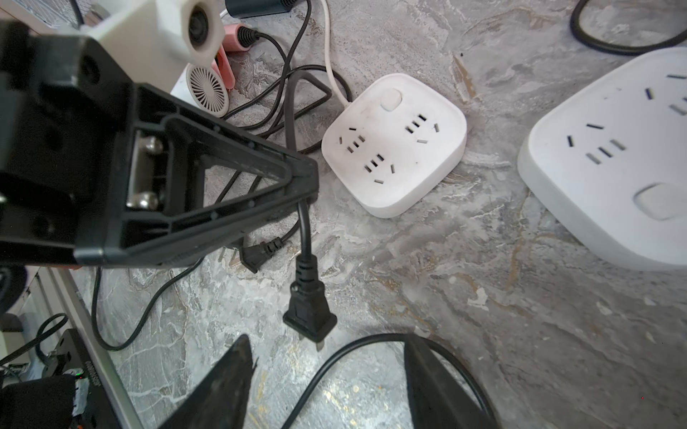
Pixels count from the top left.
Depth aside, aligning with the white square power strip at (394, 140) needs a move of 5.0 cm right and 5.0 cm up.
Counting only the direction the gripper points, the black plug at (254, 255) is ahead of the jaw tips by 12.3 cm.
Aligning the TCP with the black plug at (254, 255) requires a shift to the left.
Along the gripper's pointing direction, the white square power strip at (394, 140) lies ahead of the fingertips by 13.1 cm.
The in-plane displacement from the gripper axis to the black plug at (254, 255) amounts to 7.3 cm left and 4.8 cm down.
